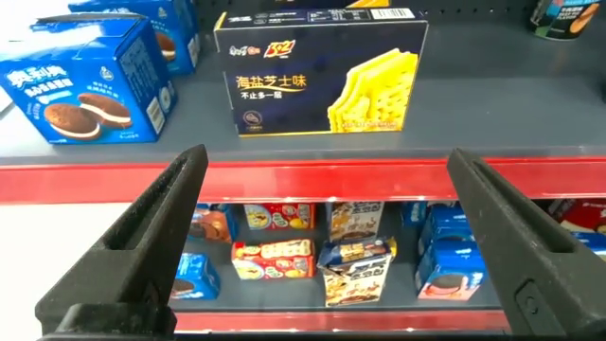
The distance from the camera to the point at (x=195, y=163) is 0.112 meters.
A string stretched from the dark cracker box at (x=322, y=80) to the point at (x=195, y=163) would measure 0.172 meters.
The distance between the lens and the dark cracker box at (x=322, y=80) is 0.257 meters.
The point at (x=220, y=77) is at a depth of 0.370 meters.
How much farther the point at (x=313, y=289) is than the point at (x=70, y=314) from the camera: 0.531 meters.
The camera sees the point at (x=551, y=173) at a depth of 0.281 meters.
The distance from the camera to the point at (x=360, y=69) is 0.250 meters.
